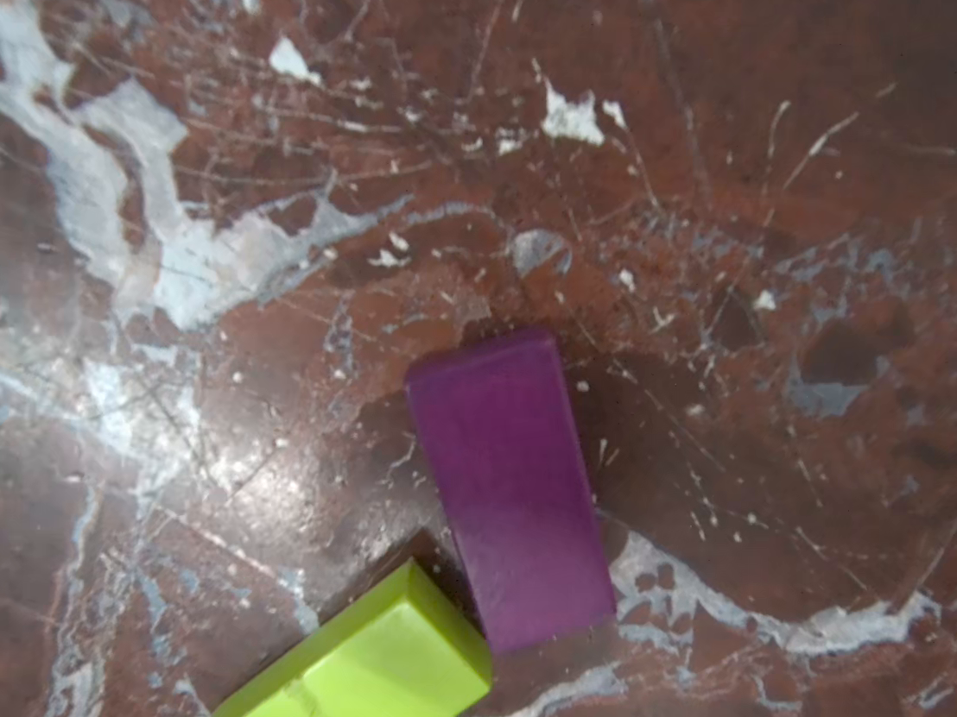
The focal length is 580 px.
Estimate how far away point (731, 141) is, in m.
0.11
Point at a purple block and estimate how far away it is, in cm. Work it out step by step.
Location: (487, 393)
Opposite edges: (474, 347), (559, 634)
Span in pixels = √((559 - 474)² + (634 - 347)²) = 299 px
Actual span ≈ 6.0 cm
Depth = focal length · actual span / span in pixels = 580 · 6.0 / 299 = 11.6 cm
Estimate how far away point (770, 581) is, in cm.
14.5
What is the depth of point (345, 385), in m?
0.12
